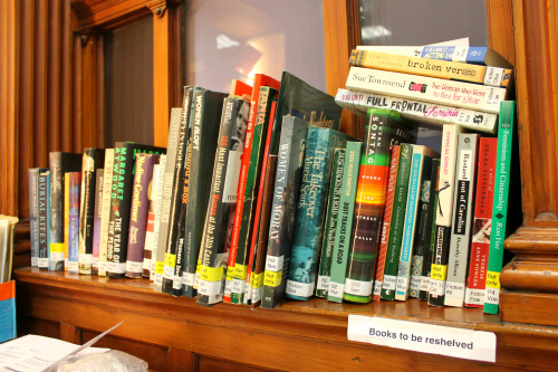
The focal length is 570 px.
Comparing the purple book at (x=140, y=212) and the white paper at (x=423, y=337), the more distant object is the purple book.
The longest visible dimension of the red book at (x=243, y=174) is 0.268 m.
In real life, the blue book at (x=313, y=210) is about 0.192 m long.
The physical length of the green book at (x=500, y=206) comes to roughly 0.214 m.
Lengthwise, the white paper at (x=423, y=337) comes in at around 0.145 m.
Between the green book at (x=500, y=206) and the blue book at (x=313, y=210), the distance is 0.197 m.
